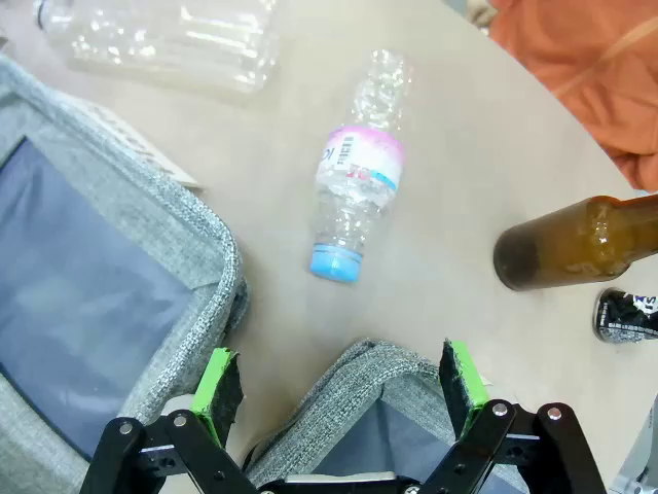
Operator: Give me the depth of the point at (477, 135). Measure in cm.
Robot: 30.0 centimeters
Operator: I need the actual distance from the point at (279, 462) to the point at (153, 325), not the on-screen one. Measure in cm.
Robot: 13.1 centimeters
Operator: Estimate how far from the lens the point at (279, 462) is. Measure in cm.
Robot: 16.6 centimeters
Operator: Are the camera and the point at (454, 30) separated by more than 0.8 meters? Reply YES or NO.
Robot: NO
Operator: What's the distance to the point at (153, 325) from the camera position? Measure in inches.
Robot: 9.3 inches
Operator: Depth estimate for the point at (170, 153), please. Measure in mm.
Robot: 259 millimeters
